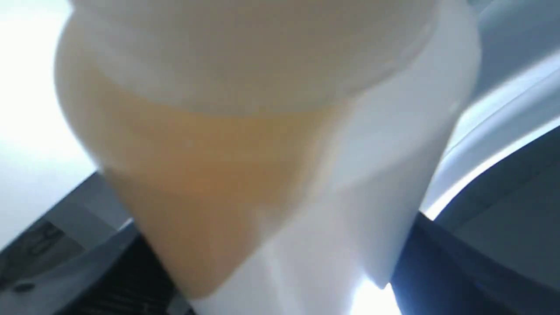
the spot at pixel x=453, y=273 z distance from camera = 7.8 cm
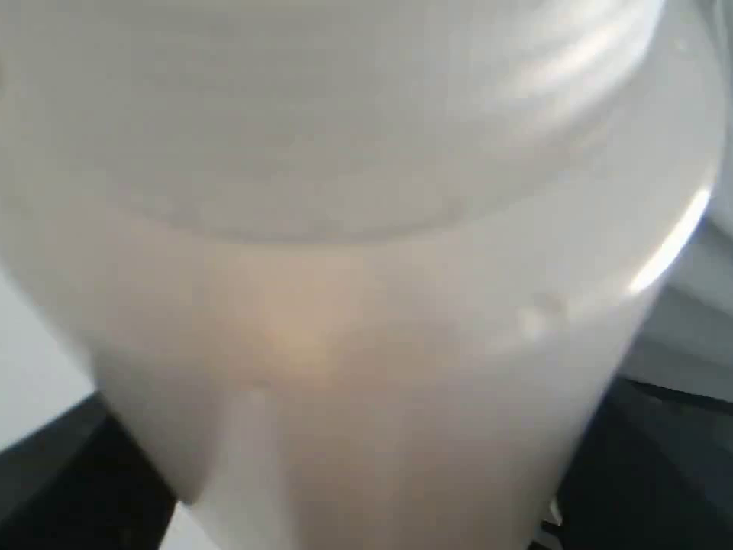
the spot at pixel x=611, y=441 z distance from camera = 9.6 cm
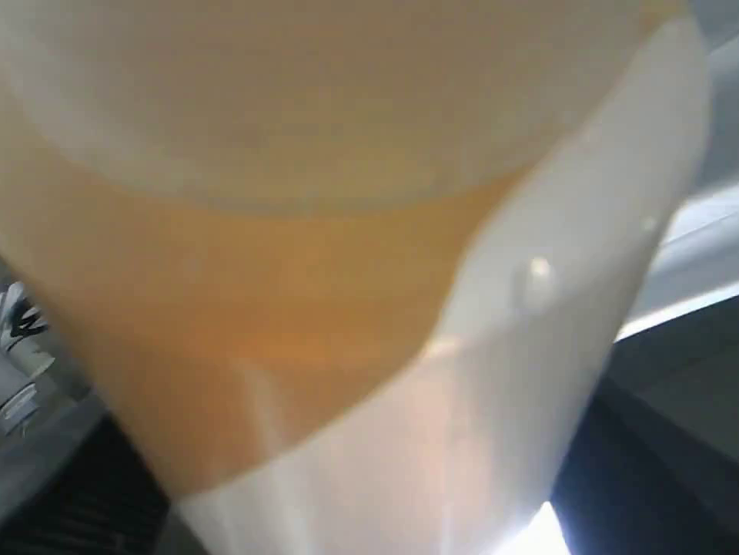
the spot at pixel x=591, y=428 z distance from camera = 9.9 cm
